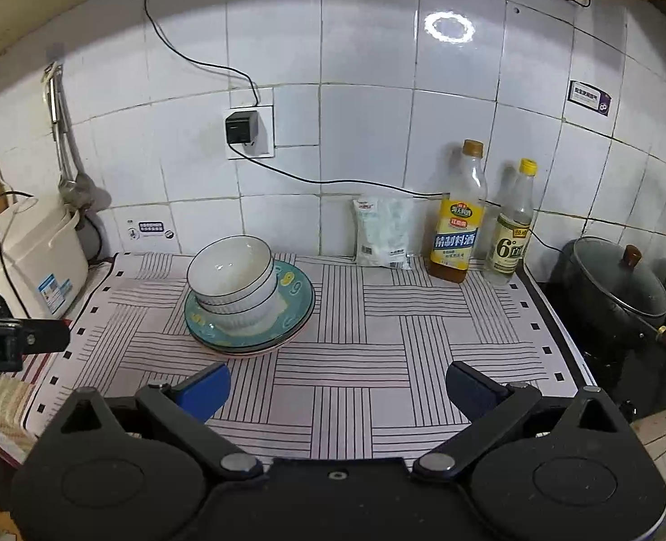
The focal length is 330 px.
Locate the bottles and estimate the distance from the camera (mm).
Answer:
[459, 217], 537 mm

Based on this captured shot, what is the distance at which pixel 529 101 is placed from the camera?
0.472m

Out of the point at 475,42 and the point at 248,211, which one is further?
the point at 248,211

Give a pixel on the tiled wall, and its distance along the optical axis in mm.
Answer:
(365, 126), 524 mm

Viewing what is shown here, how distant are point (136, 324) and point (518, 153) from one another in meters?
0.764

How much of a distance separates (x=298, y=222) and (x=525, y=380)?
49.0 centimetres

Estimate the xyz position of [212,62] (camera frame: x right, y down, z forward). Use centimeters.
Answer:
(-19.9, -34.5, 44.5)

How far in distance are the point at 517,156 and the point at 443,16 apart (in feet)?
0.975

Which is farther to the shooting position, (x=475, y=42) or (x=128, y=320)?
(x=128, y=320)

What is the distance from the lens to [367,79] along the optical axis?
473 mm

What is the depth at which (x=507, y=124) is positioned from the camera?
0.505 m

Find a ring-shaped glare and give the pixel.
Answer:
(449, 27)

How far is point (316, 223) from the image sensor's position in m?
0.641

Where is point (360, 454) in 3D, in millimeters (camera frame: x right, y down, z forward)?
(32, 213, 344)

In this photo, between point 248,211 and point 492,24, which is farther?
point 248,211

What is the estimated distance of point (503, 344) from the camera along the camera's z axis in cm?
48.6

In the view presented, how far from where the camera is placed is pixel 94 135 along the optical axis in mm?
494

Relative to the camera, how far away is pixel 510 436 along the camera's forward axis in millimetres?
64

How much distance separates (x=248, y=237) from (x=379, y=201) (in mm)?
246

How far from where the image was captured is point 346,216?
0.632m
